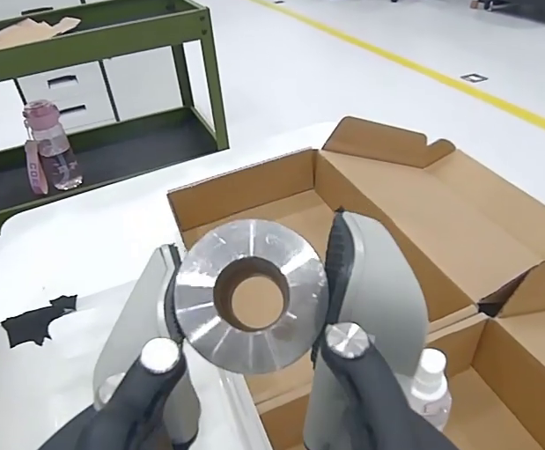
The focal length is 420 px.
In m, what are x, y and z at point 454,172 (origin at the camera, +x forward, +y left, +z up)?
(0.648, -0.274, 0.081)

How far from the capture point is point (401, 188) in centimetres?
54.8

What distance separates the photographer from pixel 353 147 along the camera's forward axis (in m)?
0.603

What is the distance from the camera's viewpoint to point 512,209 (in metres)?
0.567

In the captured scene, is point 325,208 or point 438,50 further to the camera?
point 438,50

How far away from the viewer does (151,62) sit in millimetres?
2053

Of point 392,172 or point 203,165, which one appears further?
point 203,165

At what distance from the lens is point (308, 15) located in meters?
3.914

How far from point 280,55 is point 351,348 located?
3243 mm

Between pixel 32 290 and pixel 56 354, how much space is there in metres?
0.187

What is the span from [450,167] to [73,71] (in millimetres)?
1821

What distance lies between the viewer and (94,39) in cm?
76.4

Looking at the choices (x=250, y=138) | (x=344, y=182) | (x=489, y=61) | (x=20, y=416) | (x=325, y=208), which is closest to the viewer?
(x=20, y=416)

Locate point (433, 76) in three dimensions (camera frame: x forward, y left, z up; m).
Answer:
(2.562, -0.949, 0.893)

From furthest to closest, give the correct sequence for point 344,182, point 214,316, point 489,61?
point 489,61
point 344,182
point 214,316

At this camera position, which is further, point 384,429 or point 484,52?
point 484,52

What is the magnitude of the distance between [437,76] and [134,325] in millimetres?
2808

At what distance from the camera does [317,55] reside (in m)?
3.018

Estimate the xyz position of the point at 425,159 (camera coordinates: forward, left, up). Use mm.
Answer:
(667, -235, 102)

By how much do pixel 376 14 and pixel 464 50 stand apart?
1185mm

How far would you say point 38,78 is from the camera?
1.849m

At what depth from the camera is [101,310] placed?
37.6cm

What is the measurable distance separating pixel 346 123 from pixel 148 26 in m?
0.449
